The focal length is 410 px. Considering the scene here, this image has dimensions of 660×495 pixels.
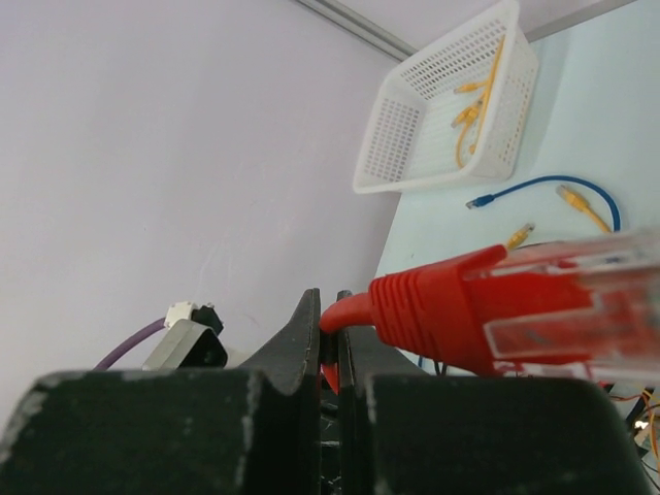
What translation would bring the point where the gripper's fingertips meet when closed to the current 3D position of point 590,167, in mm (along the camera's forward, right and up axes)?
(328, 307, 116)

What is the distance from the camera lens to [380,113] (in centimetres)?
81.7

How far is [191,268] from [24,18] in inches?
17.98

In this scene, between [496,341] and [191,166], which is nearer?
[496,341]

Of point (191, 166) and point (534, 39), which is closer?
point (534, 39)

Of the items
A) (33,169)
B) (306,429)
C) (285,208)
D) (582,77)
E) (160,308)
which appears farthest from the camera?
(285,208)

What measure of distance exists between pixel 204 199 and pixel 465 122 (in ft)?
1.60

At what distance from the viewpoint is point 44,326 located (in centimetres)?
66.7

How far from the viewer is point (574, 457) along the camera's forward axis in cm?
3.0

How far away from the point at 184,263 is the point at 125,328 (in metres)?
0.15

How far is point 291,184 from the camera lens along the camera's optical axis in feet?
2.62

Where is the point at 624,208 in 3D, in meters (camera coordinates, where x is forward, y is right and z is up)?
(0.429, 0.312, 0.045)

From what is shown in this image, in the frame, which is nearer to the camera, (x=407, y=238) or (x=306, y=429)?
(x=306, y=429)

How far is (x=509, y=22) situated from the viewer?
52.7 centimetres

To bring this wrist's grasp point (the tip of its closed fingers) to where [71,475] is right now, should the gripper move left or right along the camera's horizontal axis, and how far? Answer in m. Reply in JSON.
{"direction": "left", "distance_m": 0.018}

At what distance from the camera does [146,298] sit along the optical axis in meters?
0.73

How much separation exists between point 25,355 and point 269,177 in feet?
1.69

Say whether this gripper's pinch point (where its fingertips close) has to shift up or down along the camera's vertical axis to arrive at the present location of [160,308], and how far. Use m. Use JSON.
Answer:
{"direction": "down", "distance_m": 0.091}

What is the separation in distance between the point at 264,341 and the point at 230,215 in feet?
0.88

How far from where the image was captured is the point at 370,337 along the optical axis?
95 millimetres

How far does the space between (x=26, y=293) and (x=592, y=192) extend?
837 millimetres

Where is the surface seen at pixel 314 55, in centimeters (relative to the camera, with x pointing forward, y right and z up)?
(77.9, -4.0, 37.9)

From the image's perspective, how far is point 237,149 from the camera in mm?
751

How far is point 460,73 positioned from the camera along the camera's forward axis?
0.73 m

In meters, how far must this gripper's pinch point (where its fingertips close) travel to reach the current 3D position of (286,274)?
0.68

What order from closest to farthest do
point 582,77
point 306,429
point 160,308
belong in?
point 306,429, point 582,77, point 160,308

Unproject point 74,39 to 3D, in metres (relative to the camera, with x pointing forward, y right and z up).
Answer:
(0.629, -0.410, 0.332)
